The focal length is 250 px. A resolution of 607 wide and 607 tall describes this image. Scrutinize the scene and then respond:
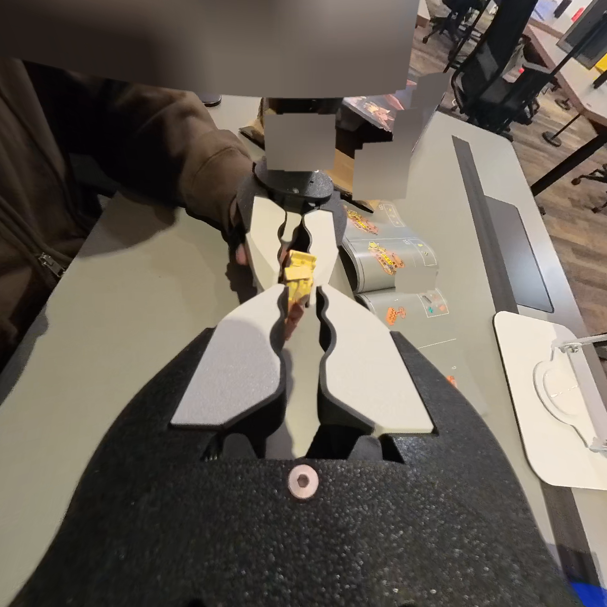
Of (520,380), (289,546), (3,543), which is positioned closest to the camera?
(289,546)

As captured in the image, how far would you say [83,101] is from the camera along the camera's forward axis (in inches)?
10.89

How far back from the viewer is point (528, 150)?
271.8 centimetres

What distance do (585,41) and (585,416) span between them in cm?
199.2

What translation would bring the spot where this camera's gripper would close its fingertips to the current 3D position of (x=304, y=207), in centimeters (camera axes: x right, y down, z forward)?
(0.1, -7.7, 8.3)

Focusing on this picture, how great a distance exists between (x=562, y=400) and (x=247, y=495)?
48.5cm

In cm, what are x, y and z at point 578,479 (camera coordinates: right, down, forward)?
(33.8, 21.7, 31.4)

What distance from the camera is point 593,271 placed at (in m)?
2.06

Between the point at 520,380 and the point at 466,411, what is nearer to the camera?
the point at 466,411

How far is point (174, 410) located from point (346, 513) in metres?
0.05

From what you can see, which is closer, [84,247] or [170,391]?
[170,391]

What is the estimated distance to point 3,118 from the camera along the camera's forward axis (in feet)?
0.65

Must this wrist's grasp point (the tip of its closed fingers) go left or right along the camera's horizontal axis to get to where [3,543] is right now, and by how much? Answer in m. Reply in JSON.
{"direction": "left", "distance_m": 0.211}

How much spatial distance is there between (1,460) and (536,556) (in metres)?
0.32

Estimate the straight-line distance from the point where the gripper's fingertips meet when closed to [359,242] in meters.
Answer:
0.24

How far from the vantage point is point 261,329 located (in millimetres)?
95

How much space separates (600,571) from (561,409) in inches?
6.50

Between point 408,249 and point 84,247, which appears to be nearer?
point 84,247

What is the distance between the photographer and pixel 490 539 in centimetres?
4.3

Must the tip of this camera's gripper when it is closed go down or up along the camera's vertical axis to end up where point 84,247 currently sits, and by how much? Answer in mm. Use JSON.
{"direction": "up", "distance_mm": 53}

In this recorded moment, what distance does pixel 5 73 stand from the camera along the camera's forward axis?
0.646ft

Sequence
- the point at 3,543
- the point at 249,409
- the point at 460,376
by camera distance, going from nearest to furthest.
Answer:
the point at 249,409 → the point at 3,543 → the point at 460,376

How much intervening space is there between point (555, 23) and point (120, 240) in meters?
3.78

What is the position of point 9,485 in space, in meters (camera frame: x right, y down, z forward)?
(-0.222, 0.137, 0.192)

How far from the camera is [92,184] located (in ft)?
1.34

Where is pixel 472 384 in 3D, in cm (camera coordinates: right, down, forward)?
(22.2, 10.6, 33.4)

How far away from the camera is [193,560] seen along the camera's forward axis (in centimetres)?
4.0
